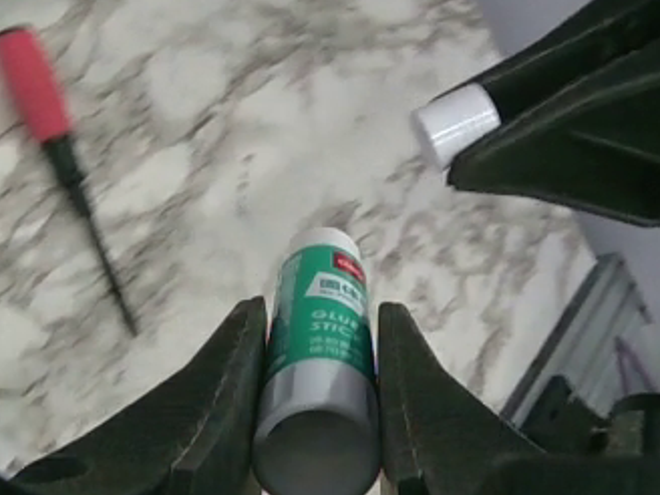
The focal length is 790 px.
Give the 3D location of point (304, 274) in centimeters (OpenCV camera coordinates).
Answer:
(-0.5, 0.5, 15.4)

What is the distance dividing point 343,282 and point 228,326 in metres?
0.028

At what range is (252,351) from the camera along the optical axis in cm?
12.1

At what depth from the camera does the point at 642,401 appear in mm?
559

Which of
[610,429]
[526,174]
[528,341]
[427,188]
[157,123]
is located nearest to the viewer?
[526,174]

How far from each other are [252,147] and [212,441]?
1.397ft

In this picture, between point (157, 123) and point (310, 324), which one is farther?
point (157, 123)

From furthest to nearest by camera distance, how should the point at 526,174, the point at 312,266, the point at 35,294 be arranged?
the point at 35,294 → the point at 526,174 → the point at 312,266

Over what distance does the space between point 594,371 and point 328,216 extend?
1.183ft

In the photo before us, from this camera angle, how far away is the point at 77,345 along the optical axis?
39.1 centimetres

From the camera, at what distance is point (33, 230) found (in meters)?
0.388

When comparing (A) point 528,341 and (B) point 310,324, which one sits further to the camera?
(A) point 528,341

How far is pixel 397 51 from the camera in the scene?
64.7 centimetres

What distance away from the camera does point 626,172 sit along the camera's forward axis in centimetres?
25.2

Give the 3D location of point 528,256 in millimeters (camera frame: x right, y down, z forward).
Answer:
(183, 8, 723)

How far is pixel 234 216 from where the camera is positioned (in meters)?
0.481

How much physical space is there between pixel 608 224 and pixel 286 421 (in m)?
0.784

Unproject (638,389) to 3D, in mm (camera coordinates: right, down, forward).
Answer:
(323, 148, 814)

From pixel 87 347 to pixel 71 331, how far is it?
1.1 centimetres

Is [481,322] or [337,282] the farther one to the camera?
[481,322]

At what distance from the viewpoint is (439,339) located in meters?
0.598

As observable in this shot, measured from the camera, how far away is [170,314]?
43.2cm

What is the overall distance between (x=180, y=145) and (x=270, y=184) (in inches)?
2.73
